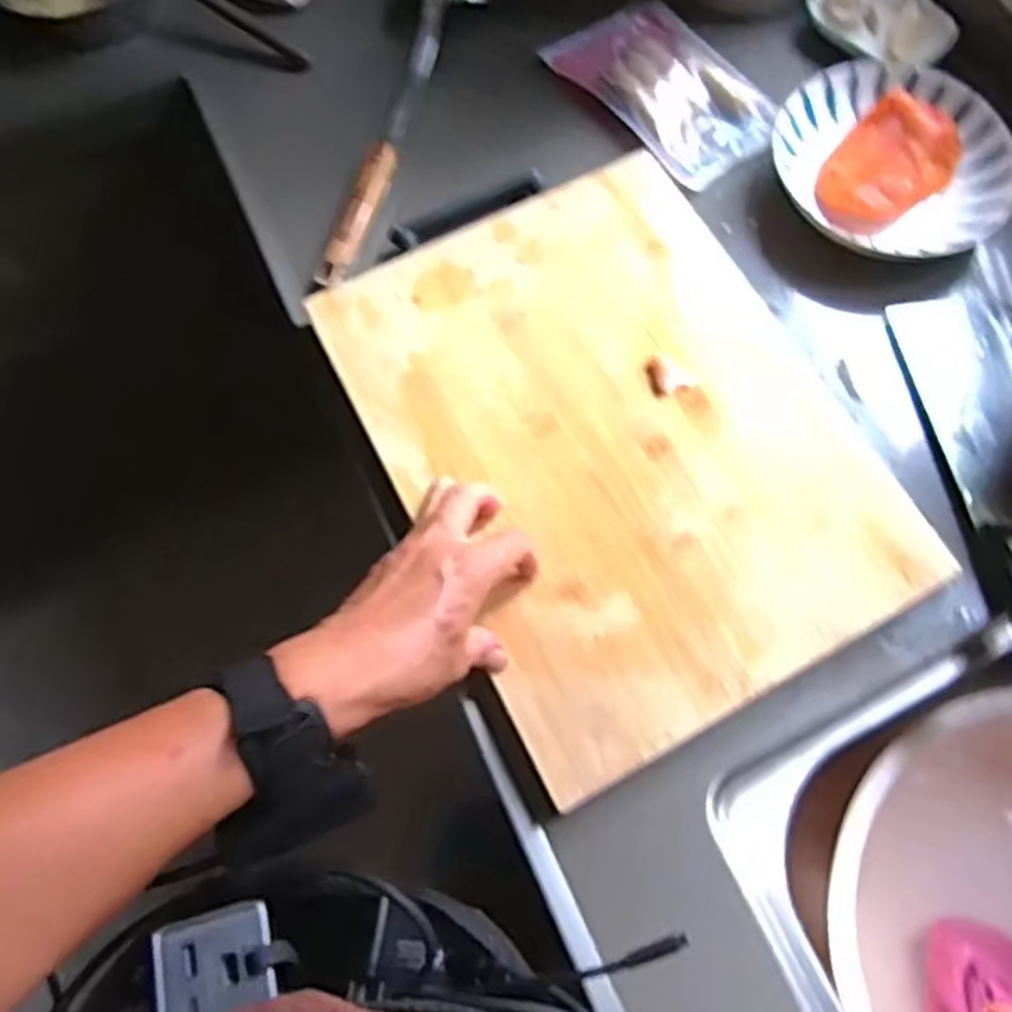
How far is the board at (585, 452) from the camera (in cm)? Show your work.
Endpoints: (511, 206), (762, 694)
Actual span ≈ 35.6 cm
Span in the image = sqrt((762 - 511)^2 + (694 - 206)^2) = 549 px
Focal length ≈ 850 px
Distance = focal length * actual span / span in the image = 850 * 35.6 / 549 = 55.1 cm
